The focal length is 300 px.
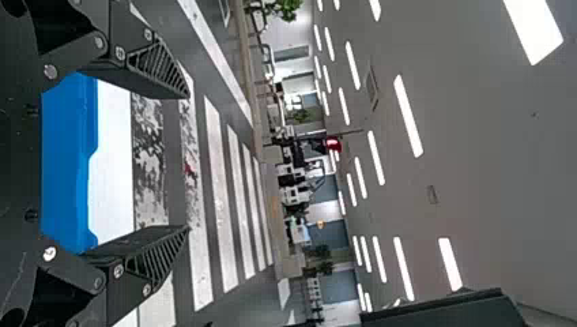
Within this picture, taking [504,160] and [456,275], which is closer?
[504,160]

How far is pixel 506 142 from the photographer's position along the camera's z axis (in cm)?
239.0

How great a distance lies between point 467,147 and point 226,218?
8.913ft

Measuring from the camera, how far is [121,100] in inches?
19.37

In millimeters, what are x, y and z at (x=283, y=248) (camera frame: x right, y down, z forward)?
(-118, 1965, 6705)

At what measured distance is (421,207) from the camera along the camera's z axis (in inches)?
179.51

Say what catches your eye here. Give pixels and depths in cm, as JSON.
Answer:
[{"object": "blue bin wall", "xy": [67, 164], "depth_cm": 27.3}]

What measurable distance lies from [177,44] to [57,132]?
9.887 feet

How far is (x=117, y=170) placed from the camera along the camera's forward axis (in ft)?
1.46

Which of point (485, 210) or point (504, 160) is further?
point (485, 210)

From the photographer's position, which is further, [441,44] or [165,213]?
[441,44]

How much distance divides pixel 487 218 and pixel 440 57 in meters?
1.76

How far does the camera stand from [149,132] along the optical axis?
2.03 metres

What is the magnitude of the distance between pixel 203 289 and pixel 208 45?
3.20m

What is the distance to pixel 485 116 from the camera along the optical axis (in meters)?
2.62

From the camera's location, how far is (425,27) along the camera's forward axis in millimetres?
3414

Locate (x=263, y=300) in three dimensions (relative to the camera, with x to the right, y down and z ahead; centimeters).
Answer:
(-39.7, 214.3, 455.2)

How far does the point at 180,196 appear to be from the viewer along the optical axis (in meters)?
2.35
